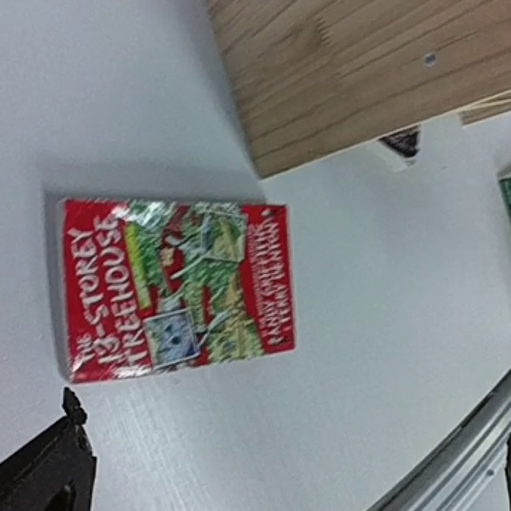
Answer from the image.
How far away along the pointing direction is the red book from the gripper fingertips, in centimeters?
23.3
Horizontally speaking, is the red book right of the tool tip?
no
